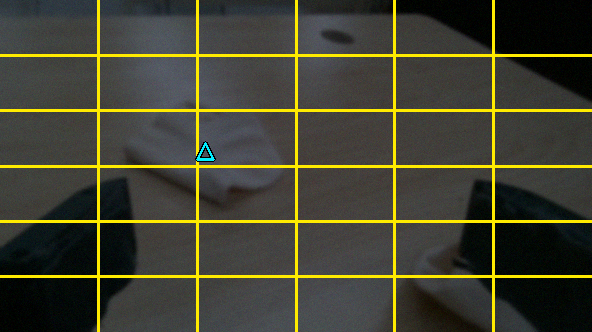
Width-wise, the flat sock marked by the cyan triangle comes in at 98 millimeters.
